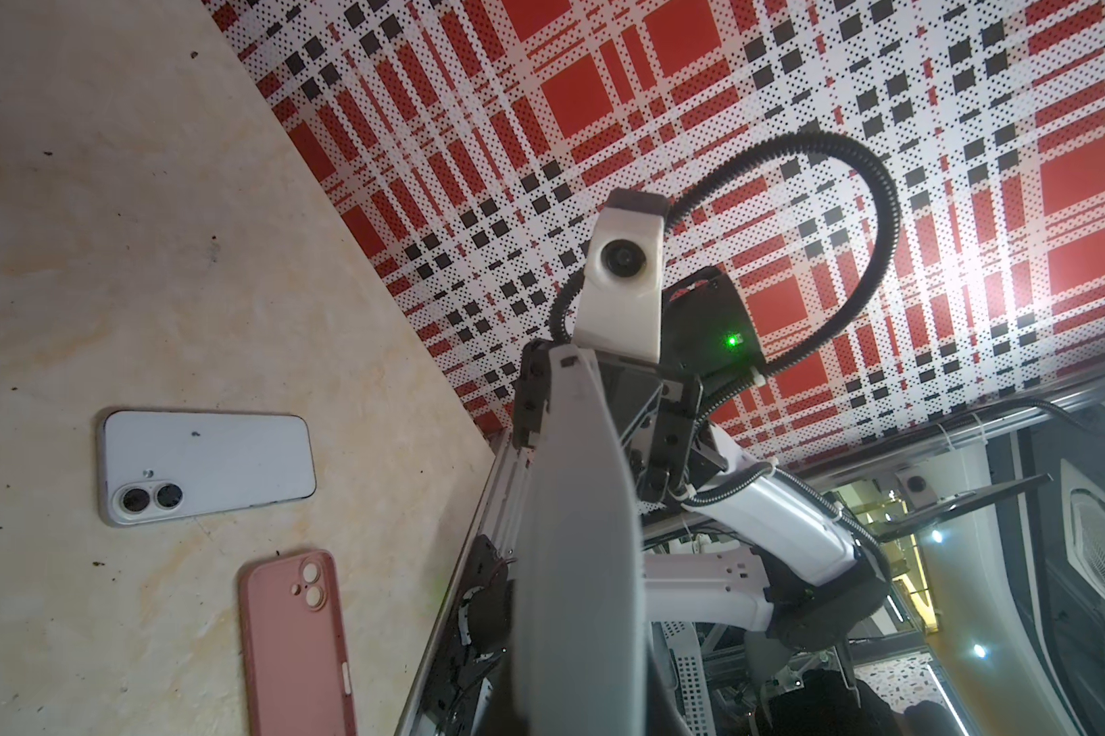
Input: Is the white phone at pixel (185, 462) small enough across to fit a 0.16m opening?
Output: yes
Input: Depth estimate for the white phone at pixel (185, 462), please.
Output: I'd say 0.320m.
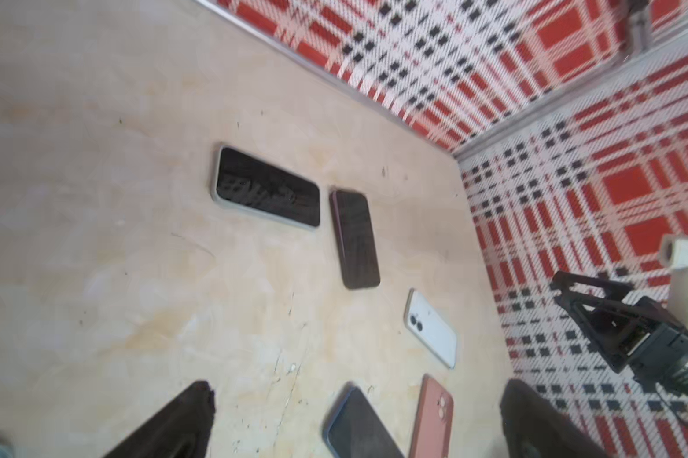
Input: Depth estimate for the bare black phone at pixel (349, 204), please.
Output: I'd say 0.476m.
